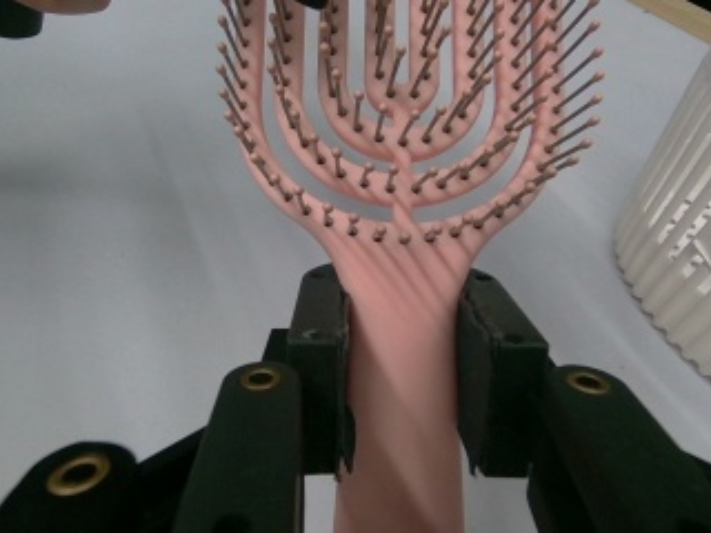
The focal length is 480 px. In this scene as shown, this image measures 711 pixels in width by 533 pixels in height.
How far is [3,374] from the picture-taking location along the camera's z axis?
179mm

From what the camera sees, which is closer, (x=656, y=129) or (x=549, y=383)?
(x=549, y=383)

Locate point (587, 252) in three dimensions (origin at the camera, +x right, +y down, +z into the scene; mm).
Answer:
(105, -7, 220)

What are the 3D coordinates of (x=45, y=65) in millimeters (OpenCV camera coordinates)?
(-203, -132, 311)

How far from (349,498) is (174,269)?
0.16 meters

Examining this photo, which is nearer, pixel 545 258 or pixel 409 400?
pixel 409 400

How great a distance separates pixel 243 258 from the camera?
21.5 centimetres

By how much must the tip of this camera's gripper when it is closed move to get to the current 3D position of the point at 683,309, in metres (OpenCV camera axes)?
(0.112, 0.009, 0.064)

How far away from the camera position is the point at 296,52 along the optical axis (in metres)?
0.08

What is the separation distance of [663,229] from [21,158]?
0.30 meters

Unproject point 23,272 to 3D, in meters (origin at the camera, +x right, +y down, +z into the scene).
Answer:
(-0.146, 0.002, 0.208)

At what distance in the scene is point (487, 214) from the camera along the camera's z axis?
0.256 ft

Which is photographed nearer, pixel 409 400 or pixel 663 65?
pixel 409 400

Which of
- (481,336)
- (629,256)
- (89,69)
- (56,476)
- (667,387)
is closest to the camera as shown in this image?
(56,476)

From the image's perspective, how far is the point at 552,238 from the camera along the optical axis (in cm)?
22.5

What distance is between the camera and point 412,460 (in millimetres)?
81

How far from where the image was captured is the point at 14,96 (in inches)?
11.37

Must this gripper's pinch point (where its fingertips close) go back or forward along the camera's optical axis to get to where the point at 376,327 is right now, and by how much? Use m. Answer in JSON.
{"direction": "back", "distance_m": 0.031}

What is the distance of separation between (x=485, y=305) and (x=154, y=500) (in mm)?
57

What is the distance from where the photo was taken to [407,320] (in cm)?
8.0

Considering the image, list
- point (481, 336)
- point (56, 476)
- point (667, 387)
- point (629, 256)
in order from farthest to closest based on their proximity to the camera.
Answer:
point (629, 256) → point (667, 387) → point (481, 336) → point (56, 476)

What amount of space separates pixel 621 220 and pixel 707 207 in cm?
5.6

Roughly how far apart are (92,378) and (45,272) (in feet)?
0.20

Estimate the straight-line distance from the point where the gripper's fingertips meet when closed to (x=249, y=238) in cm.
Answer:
12.5

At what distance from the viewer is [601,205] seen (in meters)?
0.24

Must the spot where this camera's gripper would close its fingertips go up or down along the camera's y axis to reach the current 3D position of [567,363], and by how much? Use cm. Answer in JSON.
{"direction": "down", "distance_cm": 3.1}

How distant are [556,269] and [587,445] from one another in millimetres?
170
